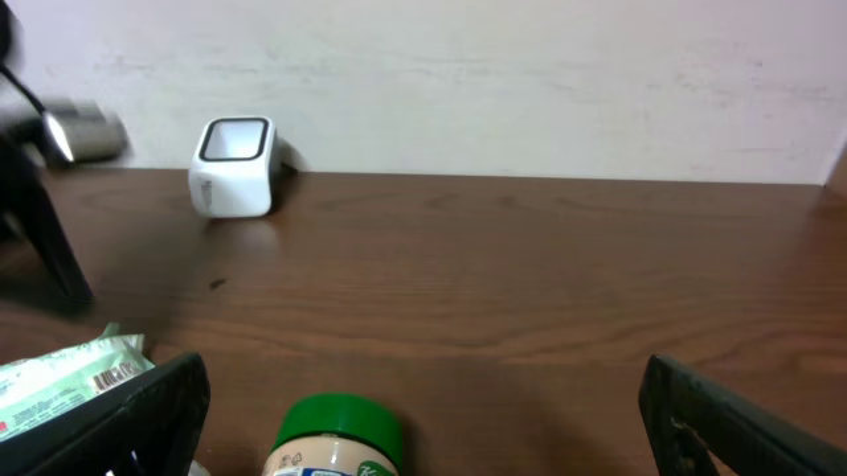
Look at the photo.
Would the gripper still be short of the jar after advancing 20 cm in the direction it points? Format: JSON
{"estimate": false}
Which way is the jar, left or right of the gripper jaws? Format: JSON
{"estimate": "left"}
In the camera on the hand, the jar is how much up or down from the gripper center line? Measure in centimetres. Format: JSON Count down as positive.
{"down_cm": 9.3}
